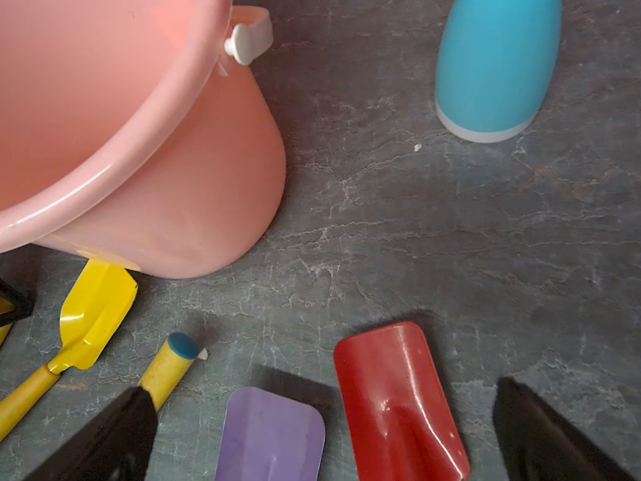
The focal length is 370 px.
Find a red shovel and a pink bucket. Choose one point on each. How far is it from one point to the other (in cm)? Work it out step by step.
Red shovel: at (411, 458), depth ≈ 23.1 cm
Pink bucket: at (78, 127), depth ≈ 29.6 cm
Difference in the image plane ≈ 32.7 cm
Depth difference = 29.6 - 23.1 = 6.5 cm
Total distance = √(difference in the image plane² + depth difference²) = √(32.7² + 6.5²) = 33.3 cm
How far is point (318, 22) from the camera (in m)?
0.41
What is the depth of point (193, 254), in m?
0.27
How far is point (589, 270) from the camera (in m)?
0.25
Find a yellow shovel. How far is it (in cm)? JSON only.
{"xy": [99, 299], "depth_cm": 33.4}
